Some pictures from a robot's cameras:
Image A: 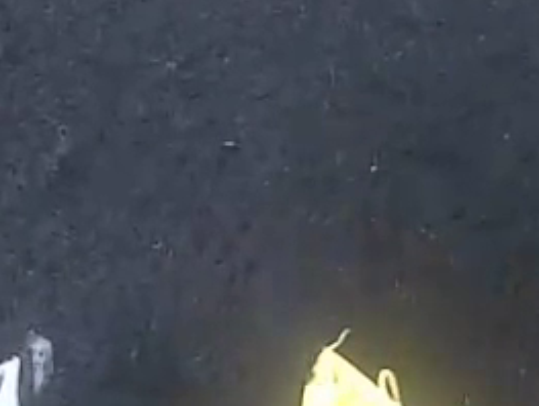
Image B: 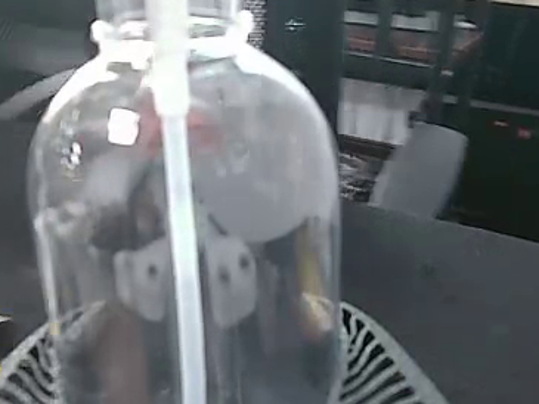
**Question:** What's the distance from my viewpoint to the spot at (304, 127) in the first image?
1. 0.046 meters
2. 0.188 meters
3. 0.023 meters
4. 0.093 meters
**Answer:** 2. 0.188 meters

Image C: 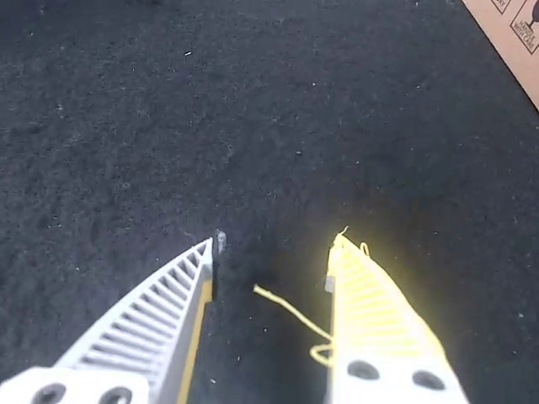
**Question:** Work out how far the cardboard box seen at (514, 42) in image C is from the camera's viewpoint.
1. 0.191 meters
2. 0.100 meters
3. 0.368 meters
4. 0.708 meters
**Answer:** 1. 0.191 meters

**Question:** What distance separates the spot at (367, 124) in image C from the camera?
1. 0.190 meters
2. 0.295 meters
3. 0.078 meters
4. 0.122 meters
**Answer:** 1. 0.190 meters

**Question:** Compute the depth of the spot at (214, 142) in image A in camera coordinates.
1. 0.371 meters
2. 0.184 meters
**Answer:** 2. 0.184 meters

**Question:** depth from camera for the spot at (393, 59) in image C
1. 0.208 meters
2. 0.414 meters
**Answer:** 1. 0.208 meters

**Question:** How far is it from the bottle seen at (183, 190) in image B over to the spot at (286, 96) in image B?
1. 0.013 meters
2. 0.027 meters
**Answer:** 2. 0.027 meters

